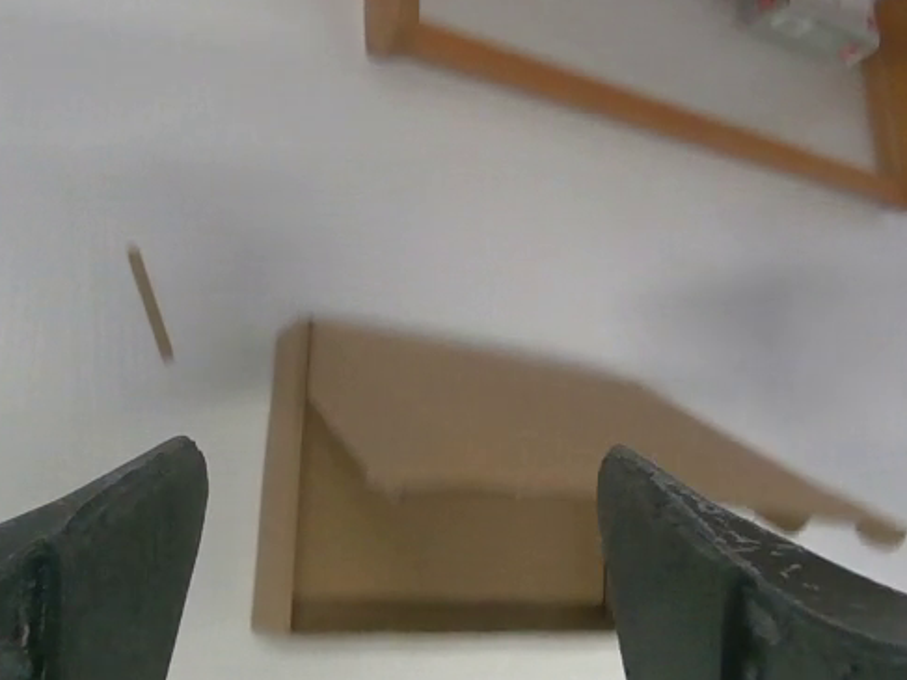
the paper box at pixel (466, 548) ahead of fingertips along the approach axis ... 97 mm
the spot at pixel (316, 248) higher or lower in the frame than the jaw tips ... higher
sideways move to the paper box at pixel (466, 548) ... right 22 mm
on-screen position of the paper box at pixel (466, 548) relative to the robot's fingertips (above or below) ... below
